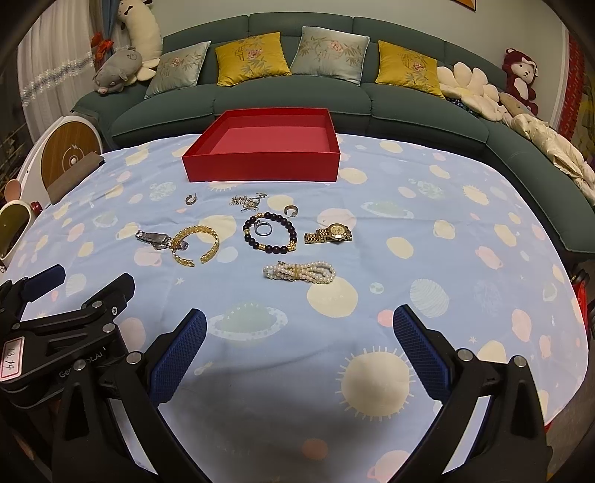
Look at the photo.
Q: Is it the case that the surface at 320,208 is closer to the camera than the surface at 160,270?
A: no
Q: distance camera the surface at 423,150
A: 44.1cm
Q: How much is the distance from the surface at 423,150 to the surface at 212,250?
A: 48.4cm
Q: Where along the depth axis is the surface at 212,250, counting from the camera?
A: 24.3cm
Q: What's the camera's distance to the surface at 432,135?
A: 85.9cm
